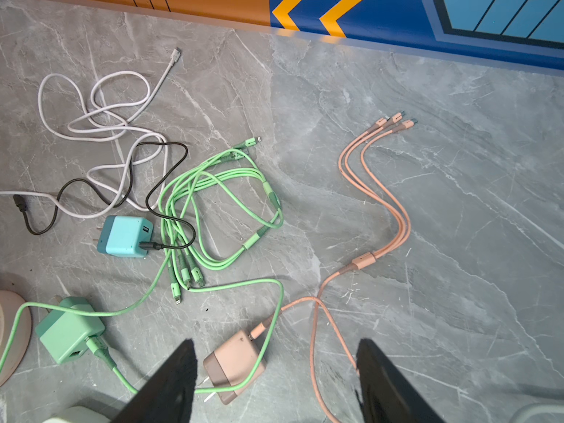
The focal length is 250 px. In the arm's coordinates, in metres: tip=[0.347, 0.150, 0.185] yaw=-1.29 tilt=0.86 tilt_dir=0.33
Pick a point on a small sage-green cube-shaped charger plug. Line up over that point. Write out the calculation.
Small sage-green cube-shaped charger plug: pixel (65, 330)
Where the gripper would land: (284, 330)
Gap right in the image ≈ -0.214 m
Gap up in the image ≈ 0.002 m
Image right, in the arm's axes = (cos(yaw), sin(yaw)) = (cos(-1.29), sin(-1.29)) = (0.277, -0.961)
Image up, in the arm's axes = (-sin(yaw), cos(yaw)) = (0.961, 0.277)
Move = gap right × image right + gap up × image up = -0.214 × (0.277, -0.961) + 0.002 × (0.961, 0.277) = (-0.057, 0.206) m
New position = tip + move = (0.347, 0.150) + (-0.057, 0.206) = (0.290, 0.356) m
Distance to move = √((-0.057)² + 0.206²) = 0.214 m
Lined up to begin with (within 0.02 m)? 0.214 ≥ 0.02, so no
